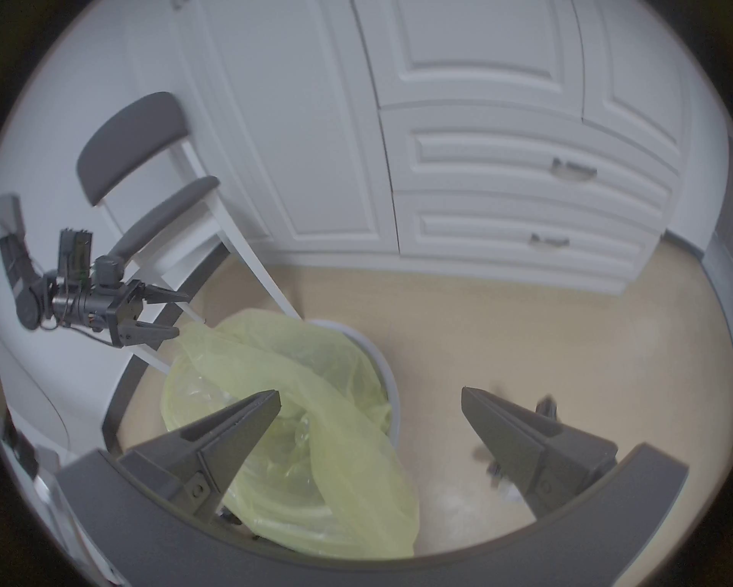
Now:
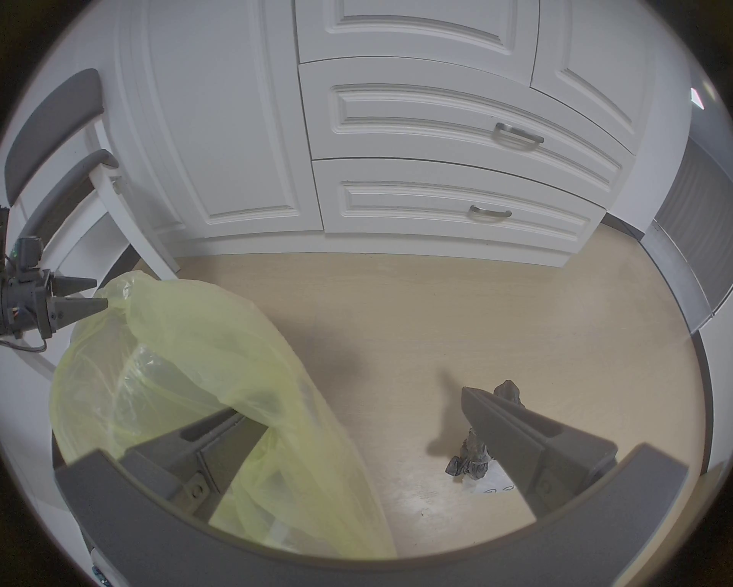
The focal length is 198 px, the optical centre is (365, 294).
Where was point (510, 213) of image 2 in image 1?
[568, 241]
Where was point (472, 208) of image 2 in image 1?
[533, 236]
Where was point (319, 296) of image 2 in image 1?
[392, 310]
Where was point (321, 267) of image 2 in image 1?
[394, 284]
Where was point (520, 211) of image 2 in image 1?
[578, 239]
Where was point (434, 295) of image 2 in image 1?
[495, 316]
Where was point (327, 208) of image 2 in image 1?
[403, 233]
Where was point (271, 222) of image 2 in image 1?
[352, 242]
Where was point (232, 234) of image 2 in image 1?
[316, 250]
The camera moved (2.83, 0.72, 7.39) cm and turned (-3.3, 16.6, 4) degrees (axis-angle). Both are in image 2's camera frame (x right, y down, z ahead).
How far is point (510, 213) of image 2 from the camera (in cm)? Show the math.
In image 1: (568, 241)
Lens distortion: too large to triangulate
Depth by eye ≈ 38.4 cm
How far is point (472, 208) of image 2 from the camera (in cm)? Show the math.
In image 1: (533, 236)
Lens distortion: too large to triangulate
Depth by eye ≈ 39.2 cm
